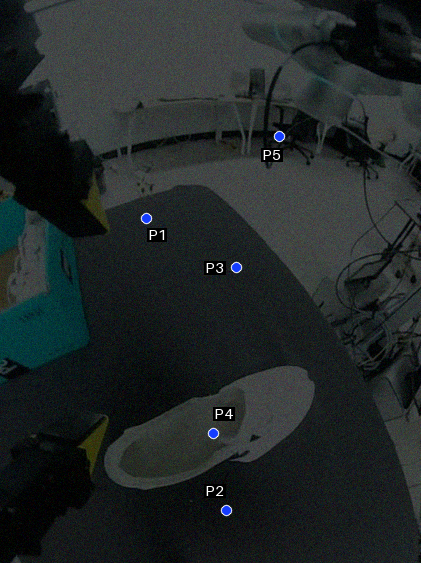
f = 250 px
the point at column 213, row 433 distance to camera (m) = 0.203
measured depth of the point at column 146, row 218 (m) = 0.583
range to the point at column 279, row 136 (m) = 3.011
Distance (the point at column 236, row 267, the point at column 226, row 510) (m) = 0.426
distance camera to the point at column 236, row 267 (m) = 0.487
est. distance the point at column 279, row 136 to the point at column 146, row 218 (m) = 3.356
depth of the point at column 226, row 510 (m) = 0.219
